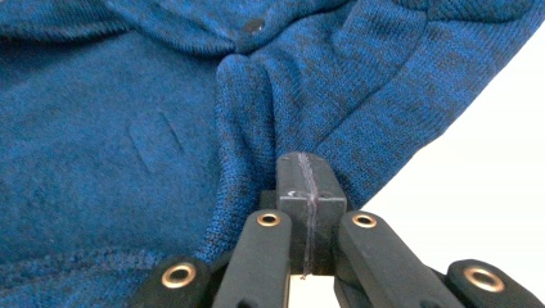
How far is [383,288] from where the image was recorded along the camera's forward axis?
0.049 meters

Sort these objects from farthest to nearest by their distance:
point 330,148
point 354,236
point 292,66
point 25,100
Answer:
point 25,100
point 292,66
point 330,148
point 354,236

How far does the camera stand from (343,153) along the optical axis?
10.4 centimetres

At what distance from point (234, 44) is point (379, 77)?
0.083 metres

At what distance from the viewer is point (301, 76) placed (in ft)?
0.432

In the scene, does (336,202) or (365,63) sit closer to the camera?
(336,202)

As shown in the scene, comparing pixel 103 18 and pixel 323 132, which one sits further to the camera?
pixel 103 18

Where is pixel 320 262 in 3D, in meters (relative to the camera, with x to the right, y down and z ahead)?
(0.014, 0.031, 0.079)

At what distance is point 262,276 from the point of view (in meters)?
0.052

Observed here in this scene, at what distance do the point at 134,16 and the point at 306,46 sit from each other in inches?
4.44

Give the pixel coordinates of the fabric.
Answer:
(97,128)

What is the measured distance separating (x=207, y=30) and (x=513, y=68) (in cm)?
16.4

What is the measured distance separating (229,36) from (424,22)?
0.100 m

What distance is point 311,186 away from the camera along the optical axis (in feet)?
0.265

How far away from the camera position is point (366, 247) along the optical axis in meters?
0.060

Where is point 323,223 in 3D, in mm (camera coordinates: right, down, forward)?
(14, 19, 77)

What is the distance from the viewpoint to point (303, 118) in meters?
0.119

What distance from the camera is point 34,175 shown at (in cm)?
12.3
